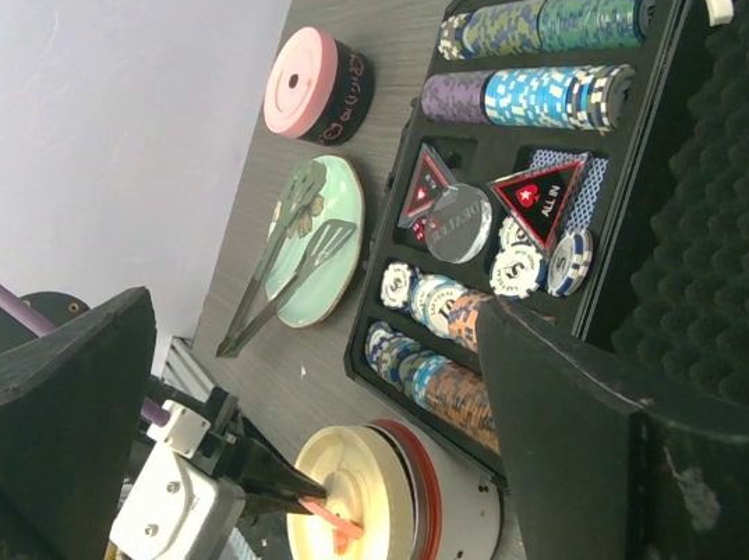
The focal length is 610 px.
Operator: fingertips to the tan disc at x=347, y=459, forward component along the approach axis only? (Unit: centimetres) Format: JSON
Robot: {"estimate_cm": 6.4}
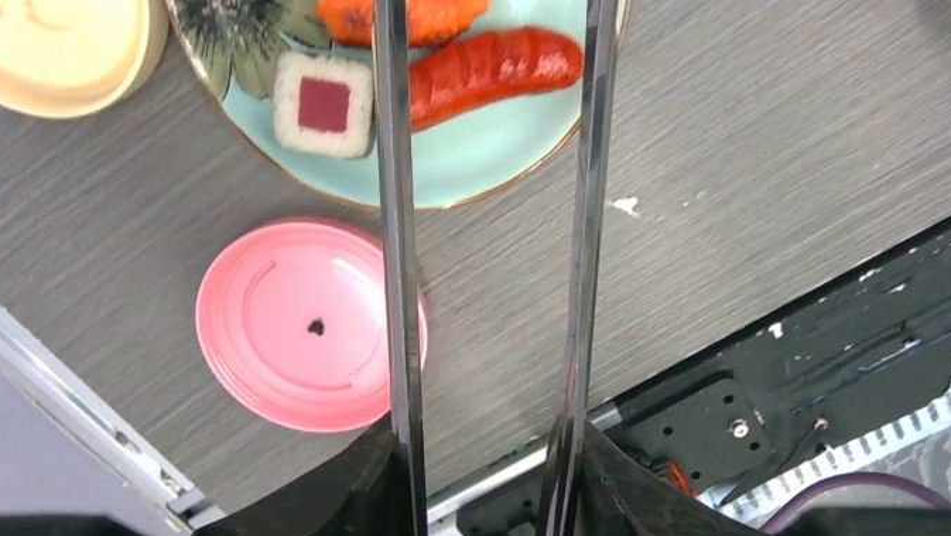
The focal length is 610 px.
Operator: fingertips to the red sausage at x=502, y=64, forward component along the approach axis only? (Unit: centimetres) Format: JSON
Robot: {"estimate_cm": 17.3}
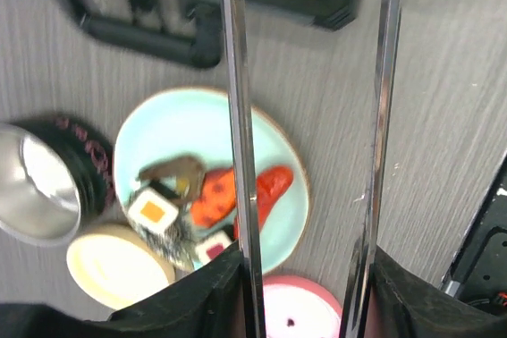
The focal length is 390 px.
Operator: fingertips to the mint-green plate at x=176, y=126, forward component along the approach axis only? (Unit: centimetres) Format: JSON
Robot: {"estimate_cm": 19.2}
